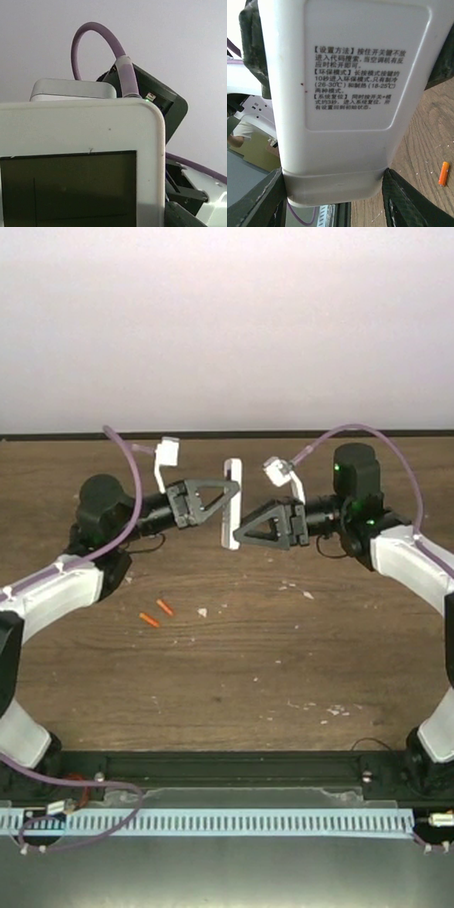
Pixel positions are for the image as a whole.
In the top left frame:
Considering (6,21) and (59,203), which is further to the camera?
(6,21)

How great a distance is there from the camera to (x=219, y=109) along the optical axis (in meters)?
0.71

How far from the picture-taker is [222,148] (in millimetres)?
718

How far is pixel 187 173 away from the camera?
0.32 metres

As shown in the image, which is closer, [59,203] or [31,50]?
[59,203]

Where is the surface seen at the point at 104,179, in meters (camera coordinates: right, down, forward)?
(-0.003, 0.019, 0.084)

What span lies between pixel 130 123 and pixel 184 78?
24.97 inches

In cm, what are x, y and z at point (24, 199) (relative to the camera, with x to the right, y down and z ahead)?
(-2.5, 2.4, 7.9)

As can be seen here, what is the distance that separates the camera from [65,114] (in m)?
0.08

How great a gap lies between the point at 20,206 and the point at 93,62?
626 millimetres

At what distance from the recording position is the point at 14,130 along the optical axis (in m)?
0.08

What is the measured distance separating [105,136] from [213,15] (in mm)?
671

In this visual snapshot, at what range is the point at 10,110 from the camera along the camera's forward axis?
78 millimetres

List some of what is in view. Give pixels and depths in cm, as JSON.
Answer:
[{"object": "remote control", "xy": [66, 194], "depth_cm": 8.2}]

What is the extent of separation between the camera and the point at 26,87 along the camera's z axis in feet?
2.27

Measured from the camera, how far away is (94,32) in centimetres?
68.0

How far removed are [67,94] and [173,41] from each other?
0.59m

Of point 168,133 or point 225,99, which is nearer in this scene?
point 168,133
